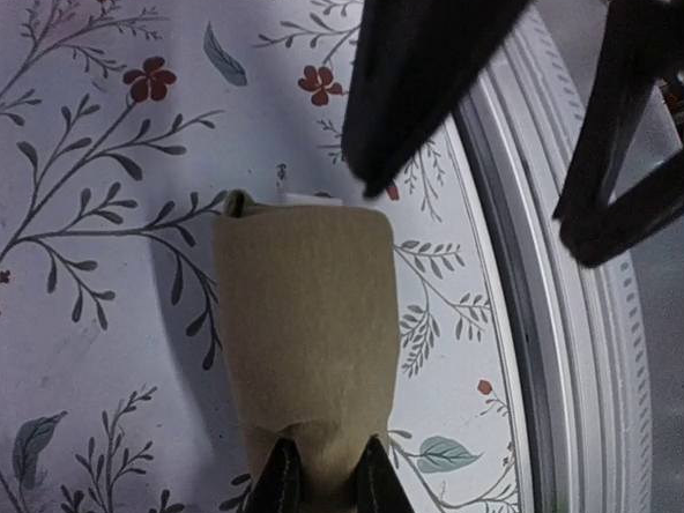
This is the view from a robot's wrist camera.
Which is more close to camera, the surface at x=465, y=227 or the surface at x=185, y=296?
surface at x=185, y=296

does the surface at x=125, y=238 exceed 49 millimetres in distance from the camera
(yes/no)
Yes.

Does the surface at x=634, y=307 fall at a range of less than 600 millimetres from the camera? (yes/no)
Yes.

So how far away from us is the surface at x=81, y=17 in this picture? [mm] A rough figure will do. Leave out the unit.
101

